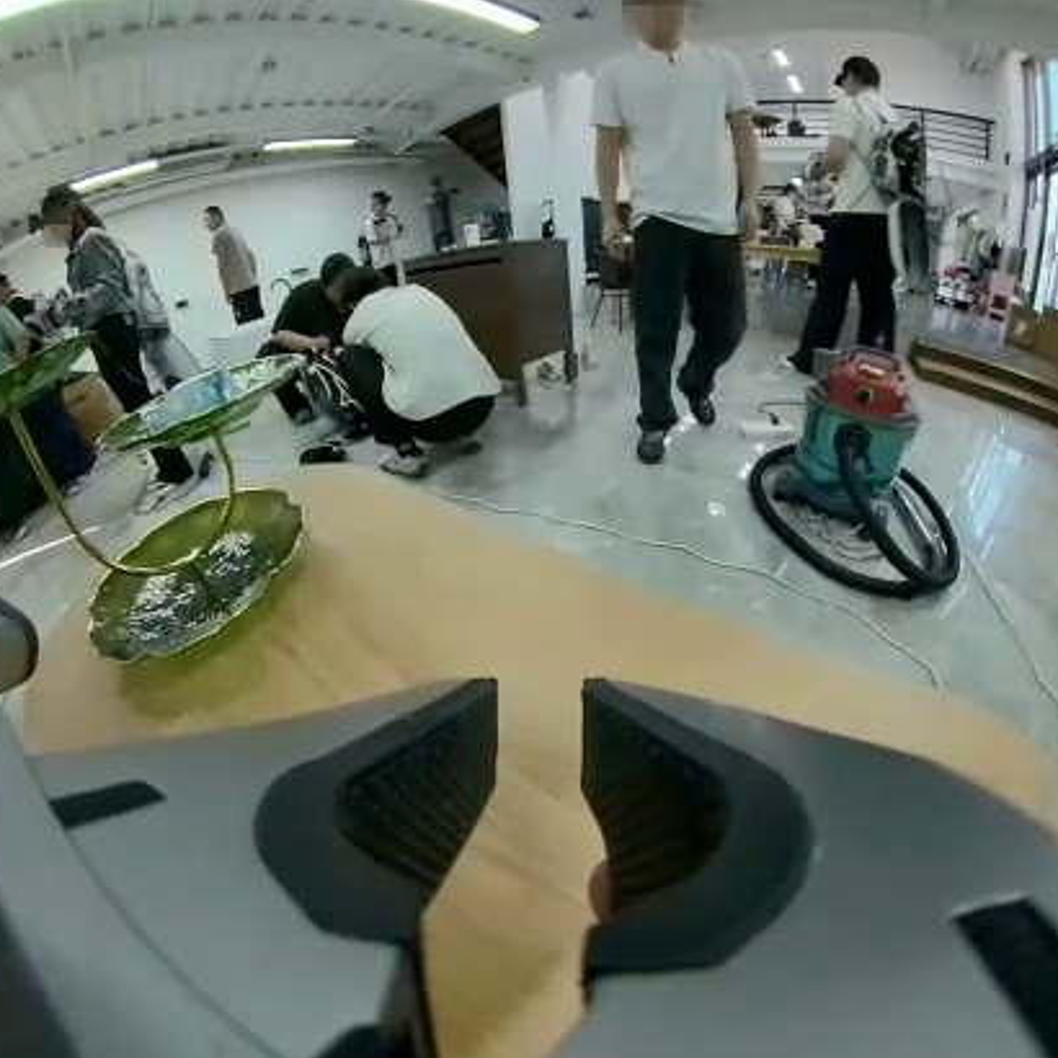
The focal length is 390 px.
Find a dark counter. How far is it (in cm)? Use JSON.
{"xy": [504, 300], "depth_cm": 160.3}
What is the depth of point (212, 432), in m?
0.258
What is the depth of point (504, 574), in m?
0.320
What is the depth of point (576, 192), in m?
3.586
